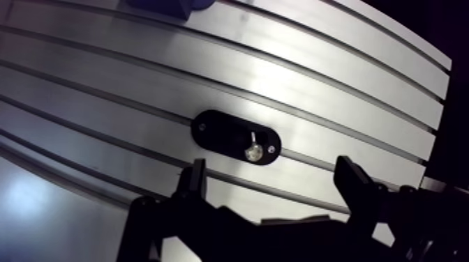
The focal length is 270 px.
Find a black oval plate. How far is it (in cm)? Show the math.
Position in the image: (222, 132)
Opposite edges: (191, 123), (280, 152)
Span in the image = √((280 − 191)² + (152 − 123)²) = 94 px
True span ≈ 10.6 cm
Distance = focal length × true span ÷ span in the image = 270 × 10.6 ÷ 94 = 30.4 cm
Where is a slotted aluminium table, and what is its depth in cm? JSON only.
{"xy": [336, 90], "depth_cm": 30.3}
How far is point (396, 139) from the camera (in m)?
0.314
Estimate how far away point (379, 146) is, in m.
0.321
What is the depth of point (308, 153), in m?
0.313
